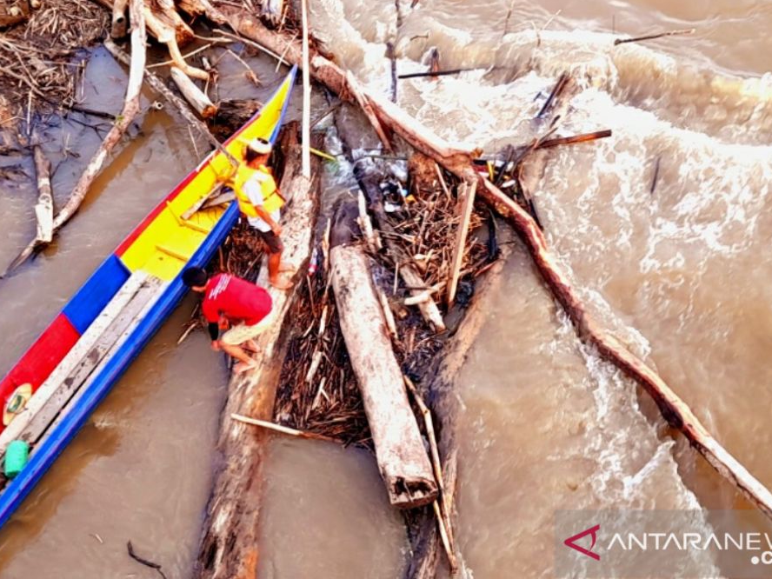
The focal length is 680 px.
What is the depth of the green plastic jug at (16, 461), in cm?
539.8
